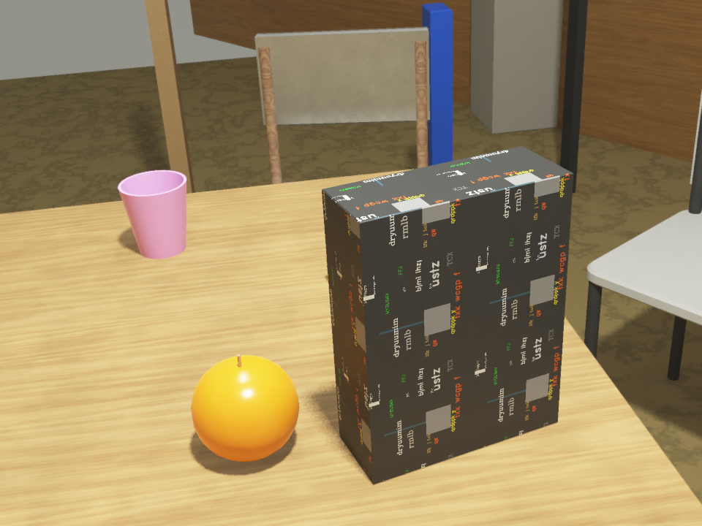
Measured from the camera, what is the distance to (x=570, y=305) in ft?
8.705

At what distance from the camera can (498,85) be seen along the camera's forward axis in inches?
152.90

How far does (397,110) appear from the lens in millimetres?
2270

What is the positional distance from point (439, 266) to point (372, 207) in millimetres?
64

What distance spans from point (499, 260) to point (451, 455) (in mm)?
163

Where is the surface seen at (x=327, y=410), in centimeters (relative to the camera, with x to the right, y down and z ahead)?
(-1.9, 12.3, 76.1)

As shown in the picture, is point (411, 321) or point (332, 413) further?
point (332, 413)

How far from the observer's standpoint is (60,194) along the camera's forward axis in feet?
11.892

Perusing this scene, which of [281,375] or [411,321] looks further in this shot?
[281,375]

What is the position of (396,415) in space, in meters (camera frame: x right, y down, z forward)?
(0.033, 0.110, 0.656)

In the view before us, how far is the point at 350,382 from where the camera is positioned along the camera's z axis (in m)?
0.669

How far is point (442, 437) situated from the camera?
68.4 cm

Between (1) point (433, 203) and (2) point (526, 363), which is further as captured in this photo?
(2) point (526, 363)

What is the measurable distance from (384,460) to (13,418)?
1.076 ft

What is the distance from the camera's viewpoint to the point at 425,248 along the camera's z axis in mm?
606

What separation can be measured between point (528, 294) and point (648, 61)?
3189 mm

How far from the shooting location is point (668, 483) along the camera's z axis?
66.0 centimetres
